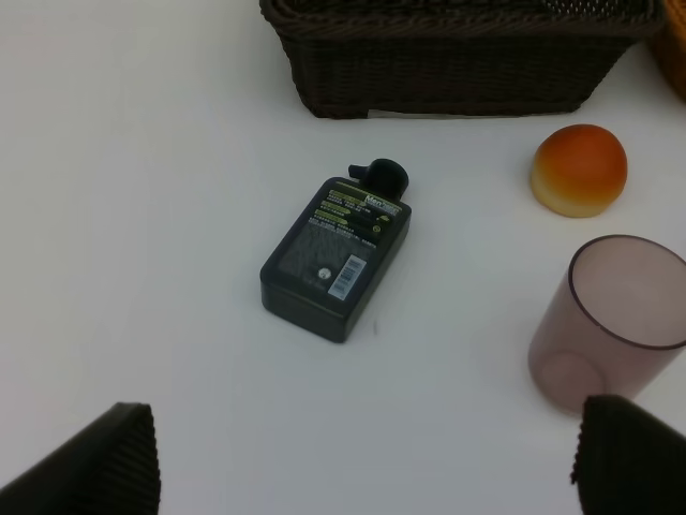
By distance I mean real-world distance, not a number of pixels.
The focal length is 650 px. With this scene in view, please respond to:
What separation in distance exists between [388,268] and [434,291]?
3.5cm

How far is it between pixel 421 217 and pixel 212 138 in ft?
0.572

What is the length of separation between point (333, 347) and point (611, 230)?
227 millimetres

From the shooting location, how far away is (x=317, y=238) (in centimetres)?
41.3

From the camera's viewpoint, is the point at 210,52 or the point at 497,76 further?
the point at 210,52

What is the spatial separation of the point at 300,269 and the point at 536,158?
20.9cm

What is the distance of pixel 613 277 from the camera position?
363mm

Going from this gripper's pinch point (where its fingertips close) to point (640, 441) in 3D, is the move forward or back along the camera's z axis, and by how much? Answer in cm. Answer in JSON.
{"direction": "back", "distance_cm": 2.4}

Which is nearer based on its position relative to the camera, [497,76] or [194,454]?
[194,454]

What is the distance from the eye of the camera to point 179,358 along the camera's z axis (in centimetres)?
39.8

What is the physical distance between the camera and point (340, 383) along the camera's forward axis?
39.5 cm

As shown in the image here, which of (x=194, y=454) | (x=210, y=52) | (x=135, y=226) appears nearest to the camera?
(x=194, y=454)

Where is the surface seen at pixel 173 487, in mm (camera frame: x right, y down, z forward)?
(-95, 121, 353)

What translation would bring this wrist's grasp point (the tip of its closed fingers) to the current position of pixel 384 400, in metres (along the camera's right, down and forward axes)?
(0.018, 0.053, 0.267)

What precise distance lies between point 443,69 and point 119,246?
0.870ft

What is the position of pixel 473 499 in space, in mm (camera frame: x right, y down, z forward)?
(68, 130, 360)

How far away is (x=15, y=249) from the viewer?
43.6 cm

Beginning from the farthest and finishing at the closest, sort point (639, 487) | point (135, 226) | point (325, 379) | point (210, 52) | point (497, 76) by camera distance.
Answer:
point (210, 52)
point (497, 76)
point (135, 226)
point (325, 379)
point (639, 487)

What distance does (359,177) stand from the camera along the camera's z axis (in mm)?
484

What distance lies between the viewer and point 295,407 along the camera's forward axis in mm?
384

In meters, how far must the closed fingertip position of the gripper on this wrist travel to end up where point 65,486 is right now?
0.054

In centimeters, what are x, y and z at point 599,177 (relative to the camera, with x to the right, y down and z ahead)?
(17.7, -6.0, 46.1)

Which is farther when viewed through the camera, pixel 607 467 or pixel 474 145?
pixel 474 145

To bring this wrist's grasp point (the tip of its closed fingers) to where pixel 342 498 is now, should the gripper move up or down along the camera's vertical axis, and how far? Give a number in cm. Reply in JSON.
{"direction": "down", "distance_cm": 9.8}

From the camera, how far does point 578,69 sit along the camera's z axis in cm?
49.7

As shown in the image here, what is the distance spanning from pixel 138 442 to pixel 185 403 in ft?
0.917

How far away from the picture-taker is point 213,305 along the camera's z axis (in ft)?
1.382
